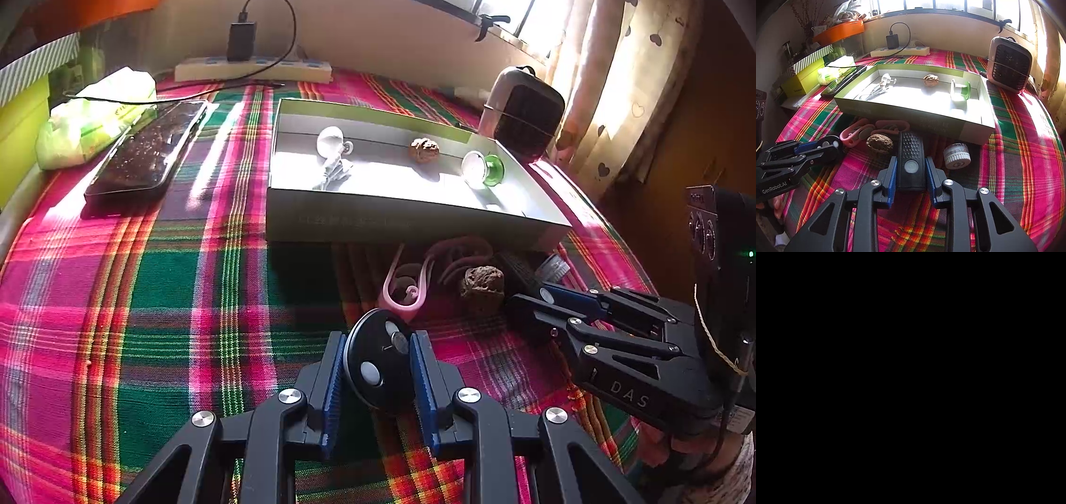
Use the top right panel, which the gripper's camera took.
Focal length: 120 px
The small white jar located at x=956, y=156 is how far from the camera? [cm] About 10.6 centimeters.
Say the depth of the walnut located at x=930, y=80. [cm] About 20.6 centimeters.
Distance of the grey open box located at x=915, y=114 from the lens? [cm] About 13.5 centimeters.
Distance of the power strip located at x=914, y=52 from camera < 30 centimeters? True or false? False.
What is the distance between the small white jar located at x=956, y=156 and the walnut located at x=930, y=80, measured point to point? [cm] About 15.5 centimeters.
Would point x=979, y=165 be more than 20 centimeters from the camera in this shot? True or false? False.
